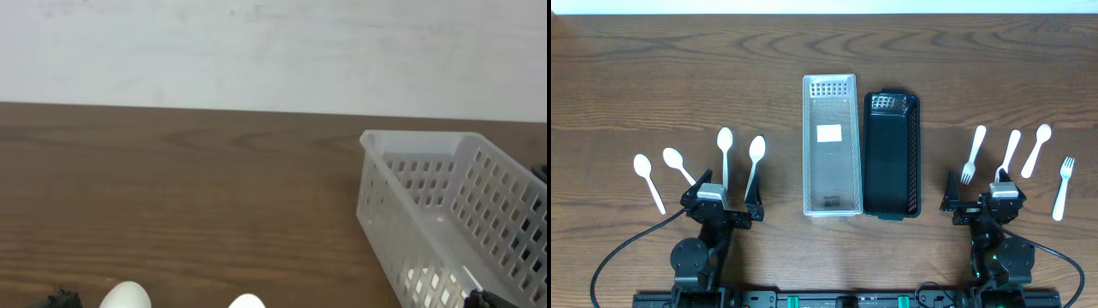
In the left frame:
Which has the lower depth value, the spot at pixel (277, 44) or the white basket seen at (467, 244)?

The white basket seen at (467, 244).

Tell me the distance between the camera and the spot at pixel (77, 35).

0.537 metres.

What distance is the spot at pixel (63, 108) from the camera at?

0.570 metres.

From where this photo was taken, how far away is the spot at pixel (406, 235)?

0.300 metres.

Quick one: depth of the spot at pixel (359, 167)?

0.512 metres.

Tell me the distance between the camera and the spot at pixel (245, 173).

0.469 metres.

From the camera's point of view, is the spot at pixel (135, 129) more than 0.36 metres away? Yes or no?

Yes.

